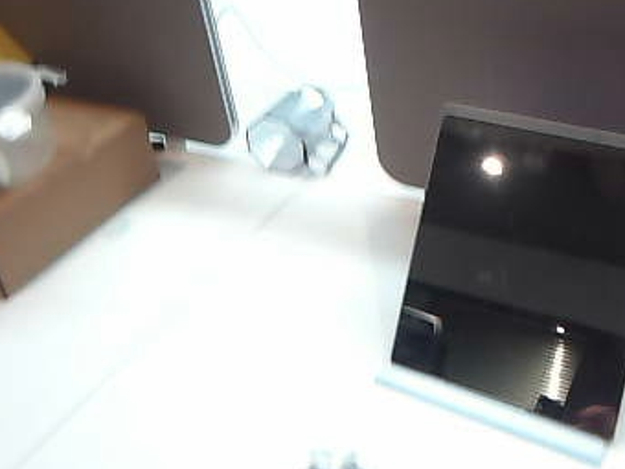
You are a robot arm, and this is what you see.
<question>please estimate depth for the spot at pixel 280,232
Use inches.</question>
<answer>36.9 in</answer>
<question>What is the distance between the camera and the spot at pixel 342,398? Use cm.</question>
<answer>72.5 cm</answer>
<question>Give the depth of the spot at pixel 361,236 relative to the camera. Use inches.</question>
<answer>35.6 in</answer>
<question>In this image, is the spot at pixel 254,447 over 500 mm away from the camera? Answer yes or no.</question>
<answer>yes</answer>
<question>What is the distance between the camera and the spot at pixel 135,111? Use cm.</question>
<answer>101.7 cm</answer>
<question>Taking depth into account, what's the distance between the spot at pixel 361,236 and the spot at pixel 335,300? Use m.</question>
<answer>0.103 m</answer>
